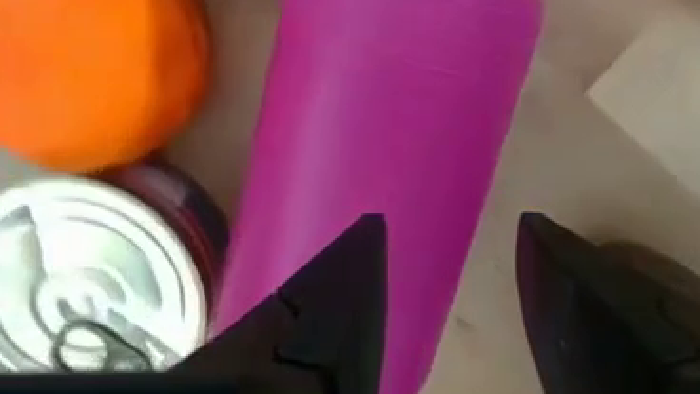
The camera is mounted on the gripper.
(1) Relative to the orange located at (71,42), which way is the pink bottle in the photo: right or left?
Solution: Right
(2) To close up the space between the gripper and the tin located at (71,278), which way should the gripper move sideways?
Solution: Left
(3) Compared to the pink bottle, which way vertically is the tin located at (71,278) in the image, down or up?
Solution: Down
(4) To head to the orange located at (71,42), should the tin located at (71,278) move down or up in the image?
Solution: Up
